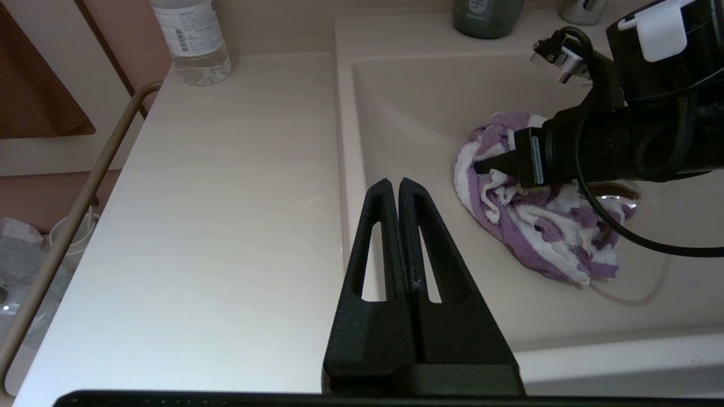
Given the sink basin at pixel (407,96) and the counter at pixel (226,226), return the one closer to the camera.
The counter.
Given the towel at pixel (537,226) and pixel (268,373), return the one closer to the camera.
Pixel (268,373).
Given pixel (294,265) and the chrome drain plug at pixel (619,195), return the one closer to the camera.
Pixel (294,265).
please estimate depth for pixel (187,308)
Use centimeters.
28.0 cm.
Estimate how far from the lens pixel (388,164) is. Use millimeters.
405 mm.
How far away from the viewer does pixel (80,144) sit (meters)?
0.624 m.
